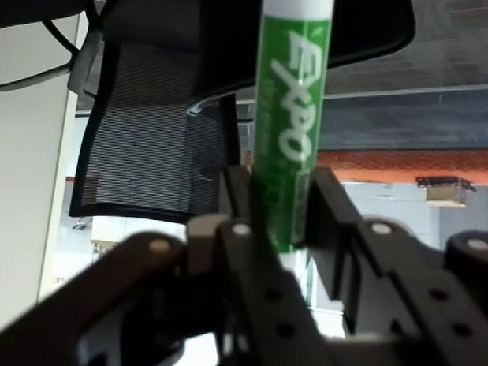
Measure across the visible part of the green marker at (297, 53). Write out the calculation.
Real span ~ 1.7 cm
Edge pixels: (257, 48), (327, 57)
Span in the image = sqrt((327 - 257)**2 + (57 - 48)**2) = 71 px
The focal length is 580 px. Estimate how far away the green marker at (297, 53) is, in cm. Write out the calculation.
Depth = focal length * real span / span in the image = 580 * 1.7 / 71 = 13.9 cm
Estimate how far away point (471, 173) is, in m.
3.62
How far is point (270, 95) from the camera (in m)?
0.14
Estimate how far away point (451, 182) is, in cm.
379.9
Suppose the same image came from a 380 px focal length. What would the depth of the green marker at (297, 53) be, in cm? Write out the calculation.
Depth = focal length * real span / span in the image = 380 * 1.7 / 71 = 9.1 cm
